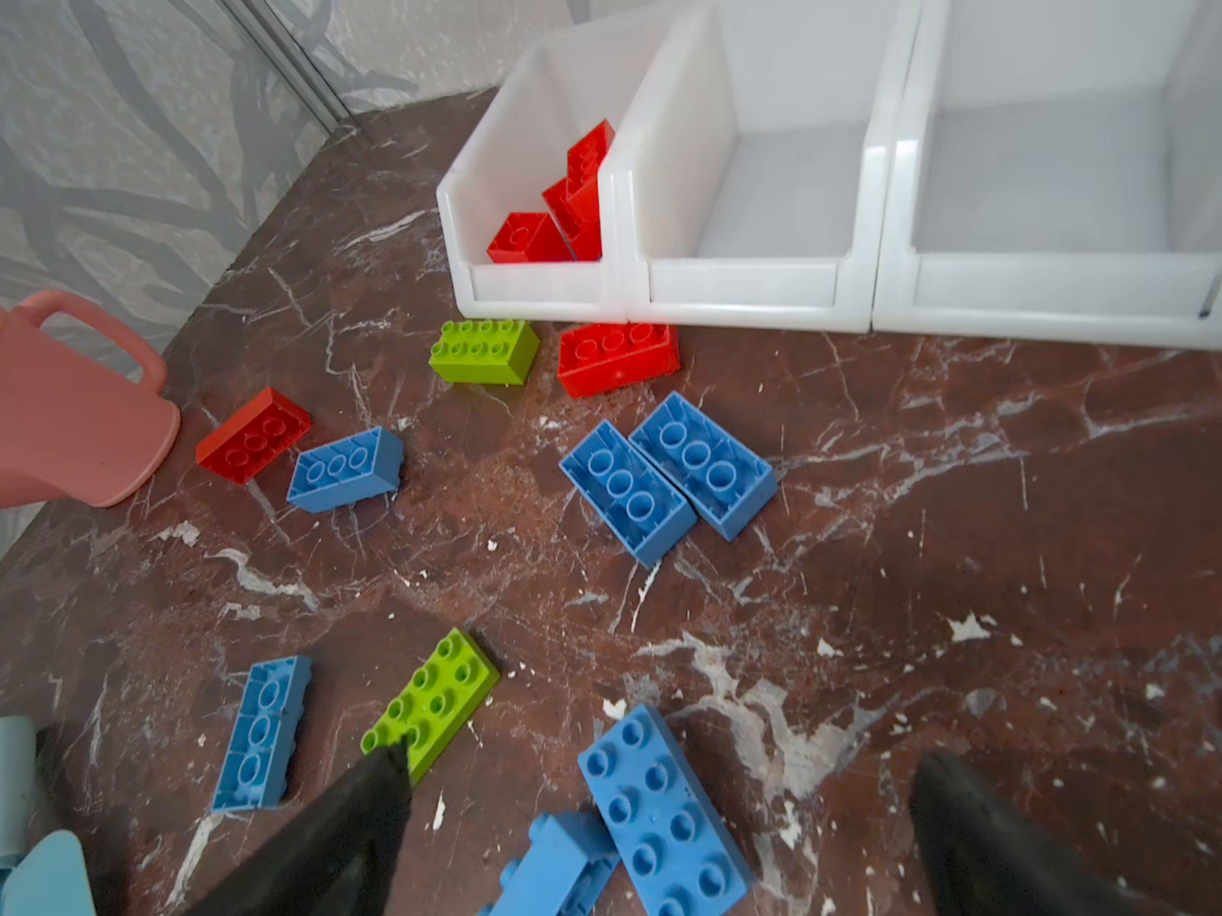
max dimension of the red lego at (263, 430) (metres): 0.070
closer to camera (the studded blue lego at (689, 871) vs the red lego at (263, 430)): studded blue lego
